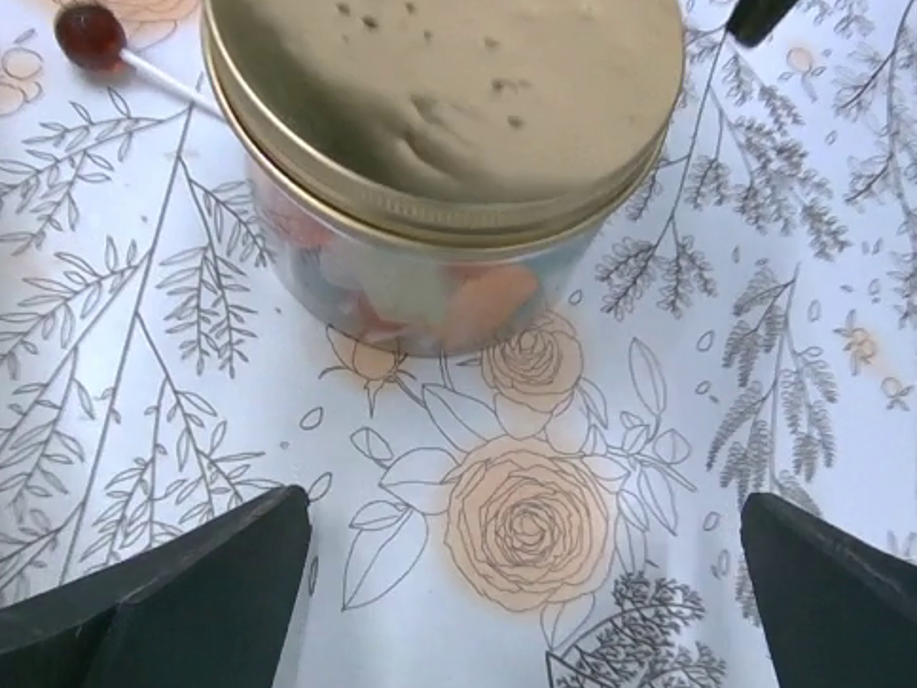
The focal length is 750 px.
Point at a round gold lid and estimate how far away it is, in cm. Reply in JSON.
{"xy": [446, 97], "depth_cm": 11.7}
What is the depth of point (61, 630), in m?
0.077
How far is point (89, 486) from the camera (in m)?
0.150
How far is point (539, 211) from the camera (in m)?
0.119
